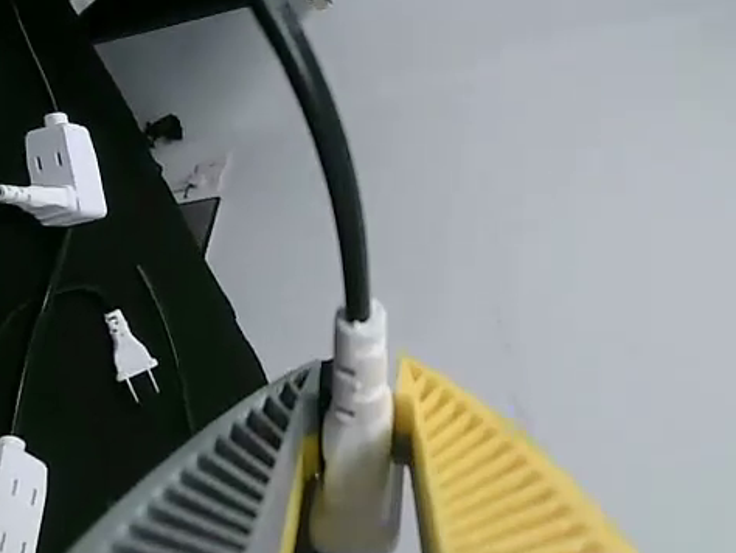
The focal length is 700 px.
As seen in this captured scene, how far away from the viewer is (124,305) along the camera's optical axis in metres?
0.437

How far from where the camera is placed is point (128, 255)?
453 mm

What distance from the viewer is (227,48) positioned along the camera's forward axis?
1741 mm

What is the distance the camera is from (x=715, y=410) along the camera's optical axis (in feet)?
3.016

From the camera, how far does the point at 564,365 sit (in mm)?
1022

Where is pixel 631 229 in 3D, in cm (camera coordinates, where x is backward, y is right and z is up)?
(-112.1, 42.3, 7.6)

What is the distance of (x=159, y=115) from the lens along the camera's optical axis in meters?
1.741

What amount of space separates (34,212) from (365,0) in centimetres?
145.7

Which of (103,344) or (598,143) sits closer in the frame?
(103,344)

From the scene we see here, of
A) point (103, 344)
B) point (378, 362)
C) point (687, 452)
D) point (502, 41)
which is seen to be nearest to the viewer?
point (378, 362)

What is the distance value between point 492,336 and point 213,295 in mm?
613

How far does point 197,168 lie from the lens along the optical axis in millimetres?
1599

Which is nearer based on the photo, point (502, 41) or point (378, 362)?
point (378, 362)

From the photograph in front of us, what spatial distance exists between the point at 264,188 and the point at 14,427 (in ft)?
3.889

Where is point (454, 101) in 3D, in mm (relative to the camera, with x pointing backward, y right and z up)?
(-1421, 175, 356)

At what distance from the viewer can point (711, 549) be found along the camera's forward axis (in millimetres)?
831

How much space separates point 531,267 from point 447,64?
1.858 ft

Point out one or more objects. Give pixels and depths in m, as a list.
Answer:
- white two-prong plug [357, 443]: 0.116 m
